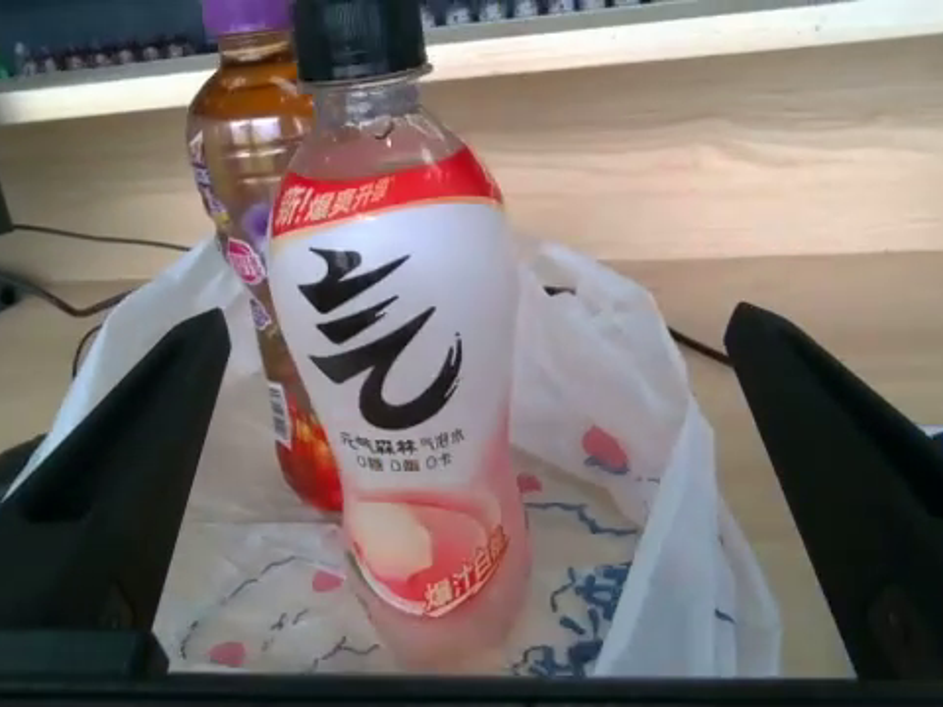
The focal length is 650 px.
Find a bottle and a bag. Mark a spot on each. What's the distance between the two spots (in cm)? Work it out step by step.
Bottle: at (391, 262), depth ~ 14.0 cm
Bag: at (649, 601), depth ~ 20.0 cm
Offset in the image plane ~ 12.3 cm
Depth offset = 20.0 - 14.0 = 6.0 cm
Distance = sqrt(offset in the image plane**2 + depth offset**2) = sqrt(12.3**2 + 6.0**2) = 13.7 cm
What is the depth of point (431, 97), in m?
0.45
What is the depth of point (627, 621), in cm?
19.6
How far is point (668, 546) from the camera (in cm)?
21.5
